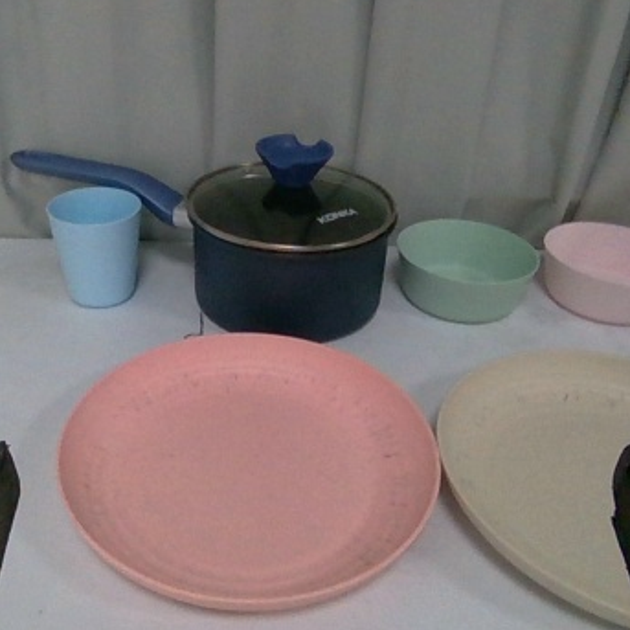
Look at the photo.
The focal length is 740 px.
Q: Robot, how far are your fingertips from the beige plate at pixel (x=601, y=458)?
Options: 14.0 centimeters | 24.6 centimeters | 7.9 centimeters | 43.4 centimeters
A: 43.4 centimeters
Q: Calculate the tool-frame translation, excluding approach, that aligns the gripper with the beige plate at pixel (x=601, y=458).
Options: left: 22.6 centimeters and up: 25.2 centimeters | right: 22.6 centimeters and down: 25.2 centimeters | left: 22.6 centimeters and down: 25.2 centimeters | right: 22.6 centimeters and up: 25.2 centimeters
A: right: 22.6 centimeters and down: 25.2 centimeters
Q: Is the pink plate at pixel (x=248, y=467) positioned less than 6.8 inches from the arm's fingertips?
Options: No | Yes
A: No
